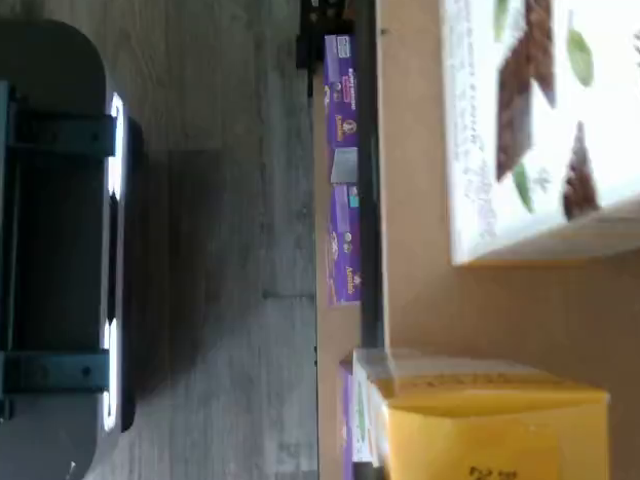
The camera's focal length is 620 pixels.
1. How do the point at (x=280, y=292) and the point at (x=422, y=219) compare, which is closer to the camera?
the point at (x=422, y=219)
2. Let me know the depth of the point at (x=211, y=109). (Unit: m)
about 1.024 m
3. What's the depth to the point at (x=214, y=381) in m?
about 0.958 m
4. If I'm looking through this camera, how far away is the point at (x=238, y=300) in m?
about 0.979 m
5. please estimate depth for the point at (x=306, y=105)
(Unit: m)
about 1.033 m
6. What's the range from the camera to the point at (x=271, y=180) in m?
about 1.011 m
